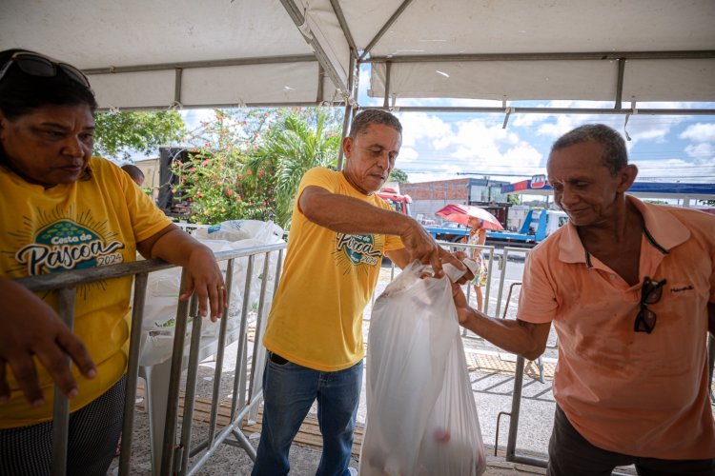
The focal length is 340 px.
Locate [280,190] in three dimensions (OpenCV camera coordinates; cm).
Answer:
(-175, -108, 788)

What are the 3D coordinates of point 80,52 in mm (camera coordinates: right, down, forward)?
(-2876, -1926, 3576)

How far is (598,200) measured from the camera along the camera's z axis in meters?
1.38

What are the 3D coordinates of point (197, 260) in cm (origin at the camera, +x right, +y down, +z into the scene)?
(-57, 8, 124)

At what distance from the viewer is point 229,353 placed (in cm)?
380

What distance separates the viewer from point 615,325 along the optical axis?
4.46 ft

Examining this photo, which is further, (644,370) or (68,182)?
(644,370)

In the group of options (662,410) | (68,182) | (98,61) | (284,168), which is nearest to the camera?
(68,182)

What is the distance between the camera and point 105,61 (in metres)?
3.75

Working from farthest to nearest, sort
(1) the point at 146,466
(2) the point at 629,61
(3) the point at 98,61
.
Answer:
(3) the point at 98,61, (2) the point at 629,61, (1) the point at 146,466

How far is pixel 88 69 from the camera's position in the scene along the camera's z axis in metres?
3.93

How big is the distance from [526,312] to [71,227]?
175 centimetres

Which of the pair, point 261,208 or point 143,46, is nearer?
point 143,46

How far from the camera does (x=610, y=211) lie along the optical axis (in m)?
1.43

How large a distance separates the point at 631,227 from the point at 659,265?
0.21 meters

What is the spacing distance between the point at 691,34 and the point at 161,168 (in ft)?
45.1

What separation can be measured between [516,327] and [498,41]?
8.13 ft

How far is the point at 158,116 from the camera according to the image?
12539mm

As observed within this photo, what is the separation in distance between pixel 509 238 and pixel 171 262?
65.4 feet

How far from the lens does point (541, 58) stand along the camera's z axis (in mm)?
2994

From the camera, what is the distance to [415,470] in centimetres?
123

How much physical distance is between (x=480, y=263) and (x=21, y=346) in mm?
6034

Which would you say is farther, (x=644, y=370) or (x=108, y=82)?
(x=108, y=82)
